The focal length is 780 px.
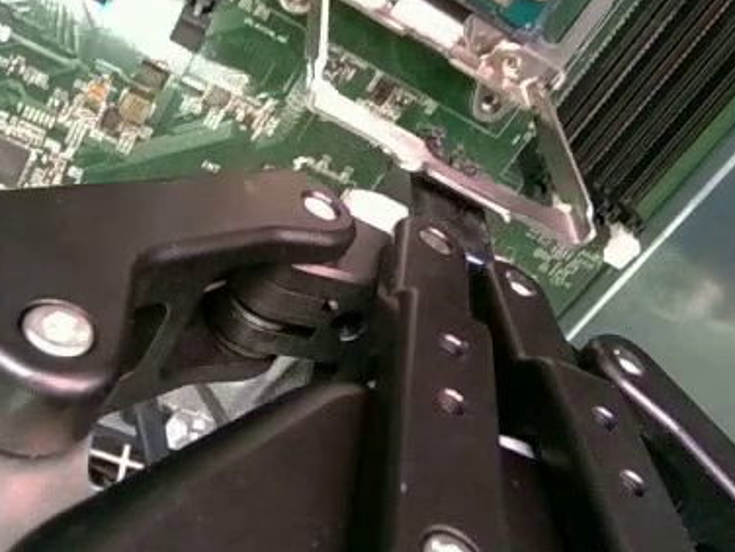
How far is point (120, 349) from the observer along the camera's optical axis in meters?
0.07

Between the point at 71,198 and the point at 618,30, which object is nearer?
the point at 71,198

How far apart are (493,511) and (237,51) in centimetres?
14.2

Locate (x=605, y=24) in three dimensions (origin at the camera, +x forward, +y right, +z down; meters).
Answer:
(0.187, 0.058, -0.061)

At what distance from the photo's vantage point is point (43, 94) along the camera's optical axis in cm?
18.6

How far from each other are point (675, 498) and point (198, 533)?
7.3cm

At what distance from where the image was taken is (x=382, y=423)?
7.9 cm

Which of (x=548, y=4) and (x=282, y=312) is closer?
(x=282, y=312)

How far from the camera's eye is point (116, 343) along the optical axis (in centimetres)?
7.2

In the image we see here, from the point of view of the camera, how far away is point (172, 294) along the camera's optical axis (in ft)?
0.31

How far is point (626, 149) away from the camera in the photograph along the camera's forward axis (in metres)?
0.20

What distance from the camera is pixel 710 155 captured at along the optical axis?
210 mm

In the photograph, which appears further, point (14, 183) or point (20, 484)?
point (14, 183)

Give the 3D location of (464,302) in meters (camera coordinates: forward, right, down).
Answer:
(0.107, 0.013, 0.004)

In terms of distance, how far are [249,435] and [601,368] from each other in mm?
63

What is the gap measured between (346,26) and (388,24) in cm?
1.0

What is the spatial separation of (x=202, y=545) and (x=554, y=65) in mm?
159

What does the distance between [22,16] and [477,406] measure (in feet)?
0.48

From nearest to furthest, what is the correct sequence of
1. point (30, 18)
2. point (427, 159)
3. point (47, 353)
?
point (47, 353) < point (427, 159) < point (30, 18)

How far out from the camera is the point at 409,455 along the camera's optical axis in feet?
0.24

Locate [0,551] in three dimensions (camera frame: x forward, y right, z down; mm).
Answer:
(63, -30, 22)

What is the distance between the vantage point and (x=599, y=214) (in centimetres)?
20.5

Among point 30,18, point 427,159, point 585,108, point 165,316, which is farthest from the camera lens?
point 585,108
